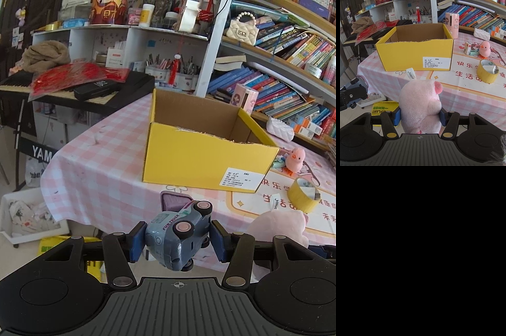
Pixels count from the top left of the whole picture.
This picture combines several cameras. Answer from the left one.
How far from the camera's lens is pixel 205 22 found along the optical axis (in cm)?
67.6

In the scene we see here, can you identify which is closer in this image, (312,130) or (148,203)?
(148,203)

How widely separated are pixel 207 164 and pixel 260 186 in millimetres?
168

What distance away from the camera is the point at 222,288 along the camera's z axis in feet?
0.179

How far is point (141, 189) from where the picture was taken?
1.095 ft

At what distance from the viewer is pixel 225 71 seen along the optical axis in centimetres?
77.2

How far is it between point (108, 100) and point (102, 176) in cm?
37.2

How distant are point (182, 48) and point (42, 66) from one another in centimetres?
75.8

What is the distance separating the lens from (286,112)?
2.483ft

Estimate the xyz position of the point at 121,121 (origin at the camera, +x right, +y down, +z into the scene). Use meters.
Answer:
(-0.131, -0.129, 0.518)

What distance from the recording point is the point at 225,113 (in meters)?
0.483

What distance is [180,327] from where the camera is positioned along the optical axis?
0.038 m

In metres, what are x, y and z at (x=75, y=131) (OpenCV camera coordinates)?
(-0.594, -0.240, 1.125)

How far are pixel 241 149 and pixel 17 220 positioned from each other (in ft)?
3.940

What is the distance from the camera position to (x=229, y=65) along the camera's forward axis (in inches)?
27.82

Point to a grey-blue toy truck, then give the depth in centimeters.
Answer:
[179,239], 10.5 centimeters

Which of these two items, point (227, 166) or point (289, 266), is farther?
point (227, 166)

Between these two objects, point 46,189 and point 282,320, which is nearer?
point 282,320
